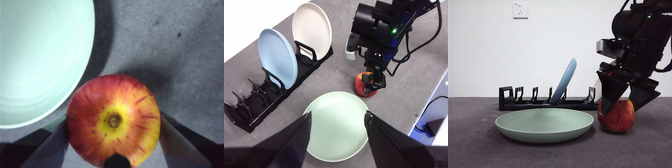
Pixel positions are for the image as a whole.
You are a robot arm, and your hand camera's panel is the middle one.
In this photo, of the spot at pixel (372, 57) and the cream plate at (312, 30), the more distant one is the cream plate at (312, 30).
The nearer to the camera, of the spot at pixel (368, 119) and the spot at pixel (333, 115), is the spot at pixel (368, 119).
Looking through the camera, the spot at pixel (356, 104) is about 0.478 metres away.
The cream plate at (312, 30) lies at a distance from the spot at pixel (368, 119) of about 0.544 metres.
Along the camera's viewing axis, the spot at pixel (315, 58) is 0.588 metres out.
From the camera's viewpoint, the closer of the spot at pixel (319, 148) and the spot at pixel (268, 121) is the spot at pixel (319, 148).
